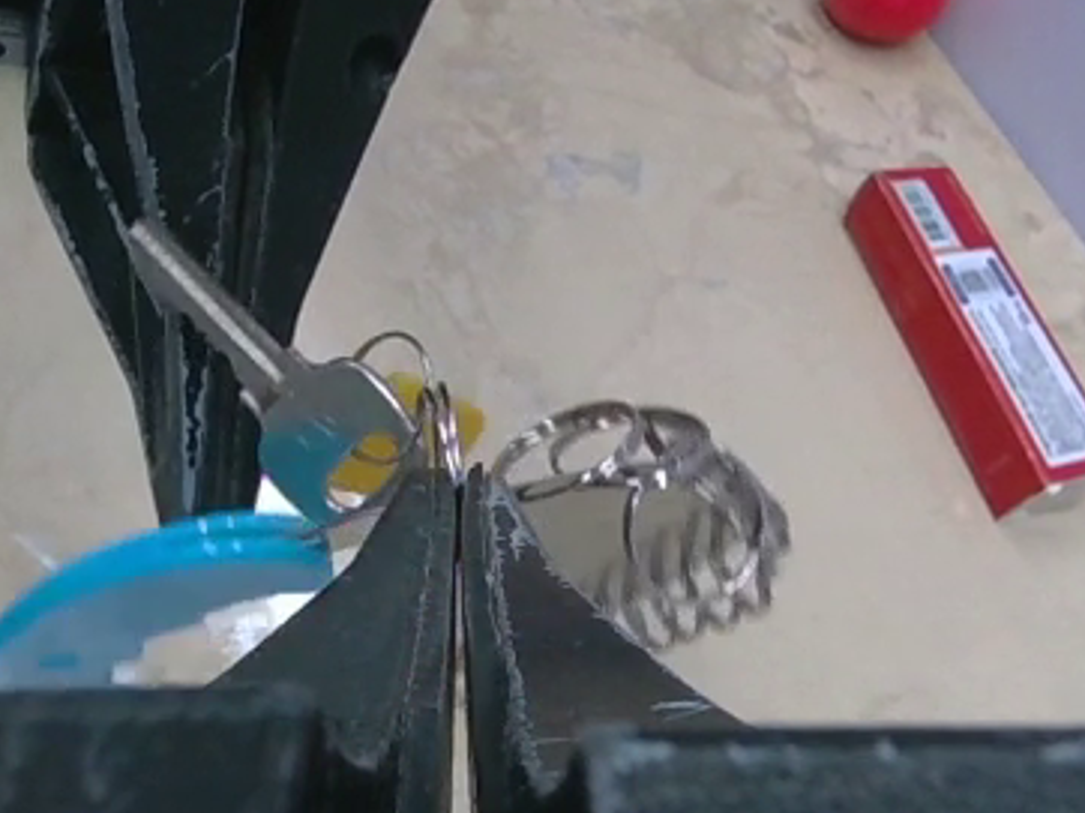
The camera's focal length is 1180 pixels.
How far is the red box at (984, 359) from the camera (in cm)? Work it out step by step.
True span ≈ 19.0 cm
Edges: (875, 174), (1068, 502)
Span in the image = sqrt((1068 - 875)^2 + (502 - 174)^2) = 381 px
Distance from the camera = focal length * true span / span in the image = 1180 * 19.0 / 381 = 58.8 cm
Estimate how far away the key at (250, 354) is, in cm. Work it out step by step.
True span ≈ 4.4 cm
Edges: (130, 233), (350, 454)
Span in the image = sqrt((350 - 130)^2 + (454 - 233)^2) = 312 px
Distance from the camera = focal length * true span / span in the image = 1180 * 4.4 / 312 = 16.6 cm
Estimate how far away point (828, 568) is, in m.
0.539
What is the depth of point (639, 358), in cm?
58.3
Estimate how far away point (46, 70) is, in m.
0.187
